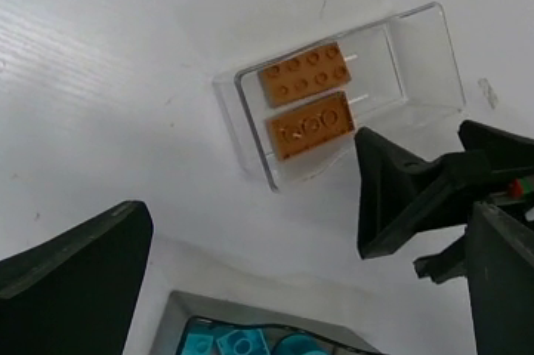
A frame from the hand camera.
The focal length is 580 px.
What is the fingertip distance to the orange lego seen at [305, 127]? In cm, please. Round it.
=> 28cm
